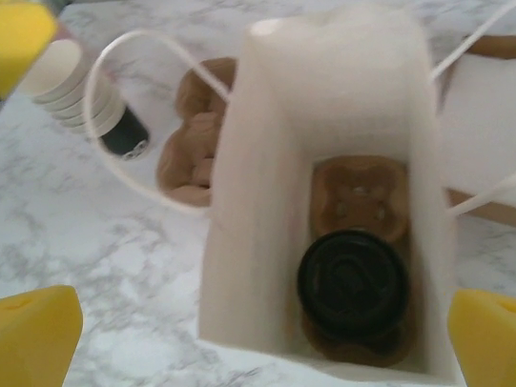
Towing the brown pulp carrier at (359, 196) and the takeout coffee at (353, 284) away from the lens together, is the brown pulp carrier at (359, 196) the trailing one? -> No.
If the gripper always grabs whichever remaining object is closest to the camera, would it grab the takeout coffee at (353, 284) earlier than the brown pulp carrier at (359, 196)? -> Yes.
If air were blown at the takeout coffee at (353, 284) from the photo's middle outward, which way would the takeout coffee at (353, 284) be pushed, right or left? -> Right.
